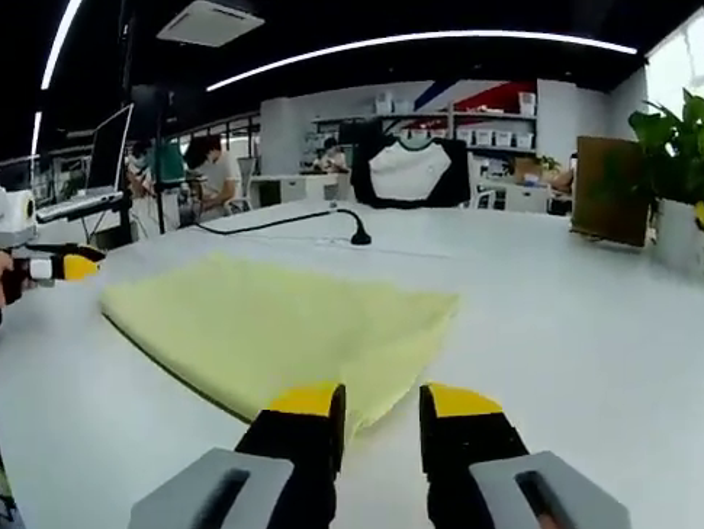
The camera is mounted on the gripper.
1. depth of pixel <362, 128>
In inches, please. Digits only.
146.5
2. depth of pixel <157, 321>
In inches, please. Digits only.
10.7
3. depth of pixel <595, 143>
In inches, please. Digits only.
20.9
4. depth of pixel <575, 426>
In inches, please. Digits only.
5.2
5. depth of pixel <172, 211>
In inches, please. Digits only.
81.4
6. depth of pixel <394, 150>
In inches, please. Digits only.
46.1
